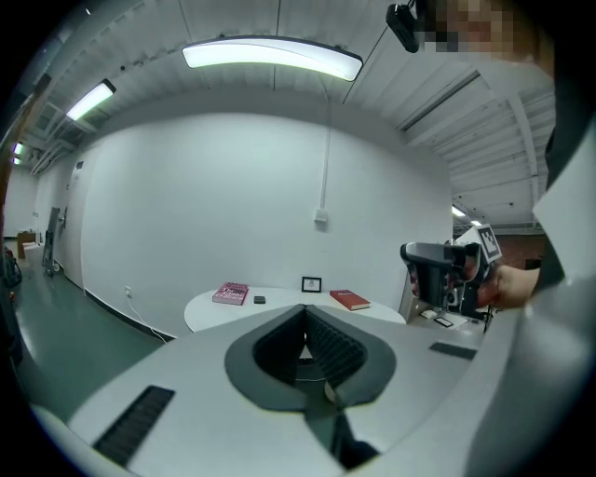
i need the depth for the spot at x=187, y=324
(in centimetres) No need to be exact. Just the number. 41
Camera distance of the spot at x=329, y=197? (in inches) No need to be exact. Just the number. 43
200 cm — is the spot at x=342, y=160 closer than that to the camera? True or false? True
